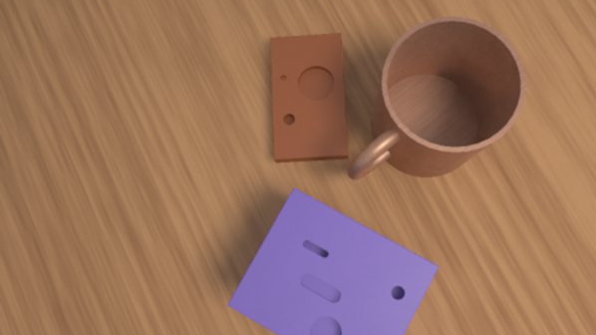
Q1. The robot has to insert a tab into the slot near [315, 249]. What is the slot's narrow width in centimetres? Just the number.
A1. 0.5

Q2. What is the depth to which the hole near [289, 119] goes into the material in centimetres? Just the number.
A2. 0.8

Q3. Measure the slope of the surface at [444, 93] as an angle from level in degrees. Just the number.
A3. 0

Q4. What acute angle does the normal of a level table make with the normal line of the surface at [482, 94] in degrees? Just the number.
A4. 90

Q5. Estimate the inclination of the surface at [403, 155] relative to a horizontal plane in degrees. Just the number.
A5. 90

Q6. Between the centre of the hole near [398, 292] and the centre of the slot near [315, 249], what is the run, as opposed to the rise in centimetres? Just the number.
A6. 5.6

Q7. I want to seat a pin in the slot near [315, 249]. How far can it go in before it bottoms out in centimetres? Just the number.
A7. 0.9

